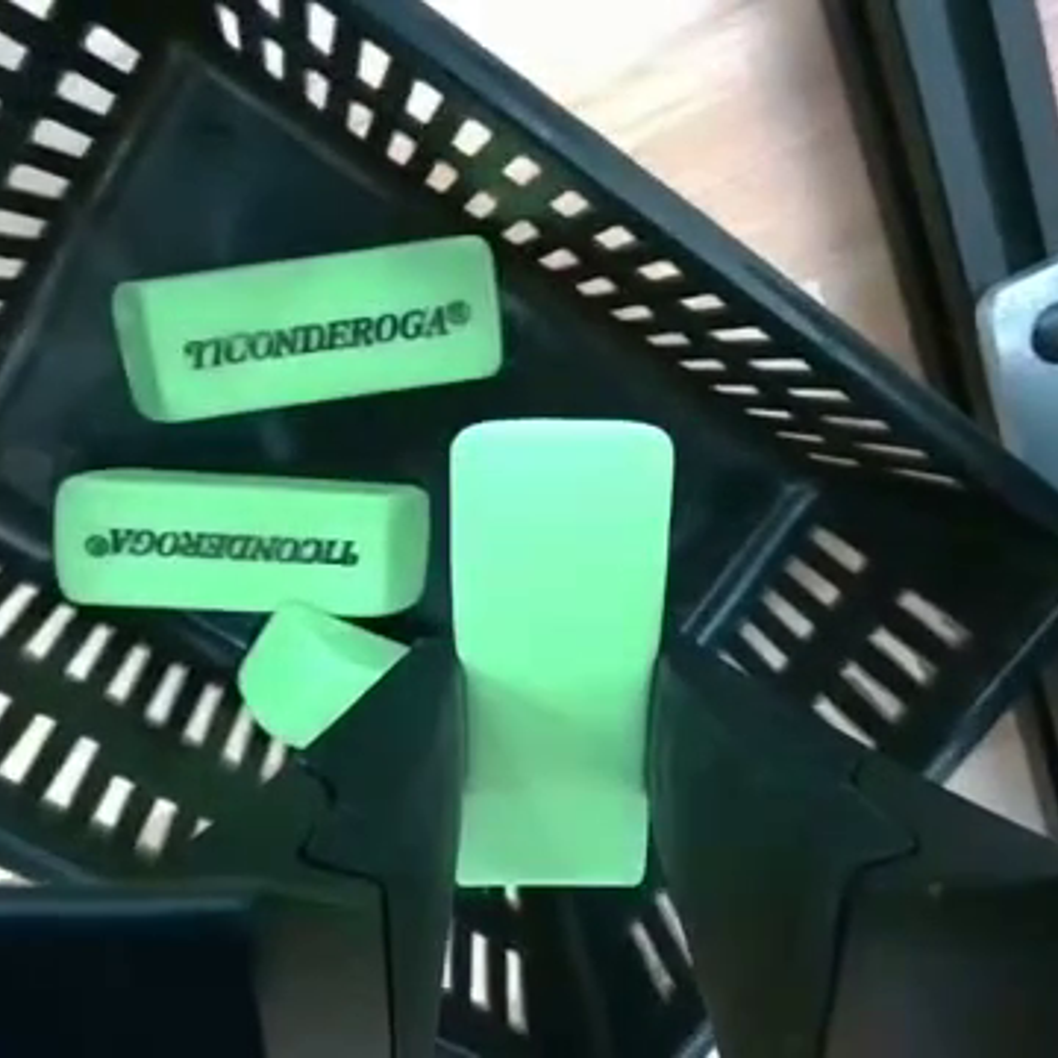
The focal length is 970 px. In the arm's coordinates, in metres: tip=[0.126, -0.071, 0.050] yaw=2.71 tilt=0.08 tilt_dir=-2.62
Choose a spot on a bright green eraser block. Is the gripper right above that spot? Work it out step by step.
Bright green eraser block: pixel (556, 483)
Going straight down, the gripper lands at: (570, 686)
Error right in the image ≈ -0.003 m
Error up in the image ≈ 0.025 m
Image right, in the arm's axes = (cos(yaw), sin(yaw)) = (cos(2.71), sin(2.71)) = (-0.908, 0.418)
Image up, in the arm's axes = (-sin(yaw), cos(yaw)) = (-0.418, -0.908)
Move = error right × image right + error up × image up = -0.003 × (-0.908, 0.418) + 0.025 × (-0.418, -0.908) = (-0.008, -0.024) m
Goal = tip + move = (0.126, -0.071) + (-0.008, -0.024) = (0.118, -0.095) m
Distance to move = √((-0.008)² + (-0.024)²) = 0.025 m
Lined up (within 0.02 m)? 0.025 ≥ 0.02, so no
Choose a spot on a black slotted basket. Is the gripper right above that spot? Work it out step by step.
Black slotted basket: pixel (48, 148)
Going straight down, the gripper lands at: (570, 686)
Error right in the image ≈ -0.067 m
Error up in the image ≈ 0.059 m
Image right, in the arm's axes = (cos(yaw), sin(yaw)) = (cos(2.71), sin(2.71)) = (-0.908, 0.418)
Image up, in the arm's axes = (-sin(yaw), cos(yaw)) = (-0.418, -0.908)
Move = error right × image right + error up × image up = -0.067 × (-0.908, 0.418) + 0.059 × (-0.418, -0.908) = (0.036, -0.082) m
Goal = tip + move = (0.126, -0.071) + (0.036, -0.082) = (0.162, -0.153) m
Distance to move = √(0.036² + (-0.082)²) = 0.090 m
Lined up (within 0.02 m)? 0.090 ≥ 0.02, so no
